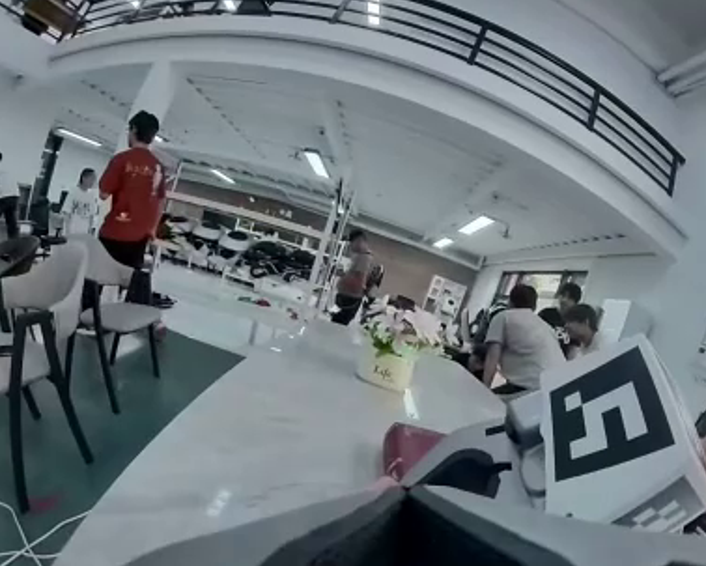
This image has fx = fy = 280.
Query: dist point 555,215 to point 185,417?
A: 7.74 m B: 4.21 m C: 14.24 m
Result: B
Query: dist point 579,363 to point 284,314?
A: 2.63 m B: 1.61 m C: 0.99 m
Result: A
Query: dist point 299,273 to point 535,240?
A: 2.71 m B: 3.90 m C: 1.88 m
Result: B
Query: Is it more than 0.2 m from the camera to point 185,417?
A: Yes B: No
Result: A
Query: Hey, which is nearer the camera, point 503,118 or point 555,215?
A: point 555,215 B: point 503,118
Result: B
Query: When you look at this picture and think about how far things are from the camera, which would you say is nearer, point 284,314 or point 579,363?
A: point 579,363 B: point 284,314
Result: A
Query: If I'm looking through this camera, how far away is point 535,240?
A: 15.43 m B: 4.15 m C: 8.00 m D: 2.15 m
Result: B
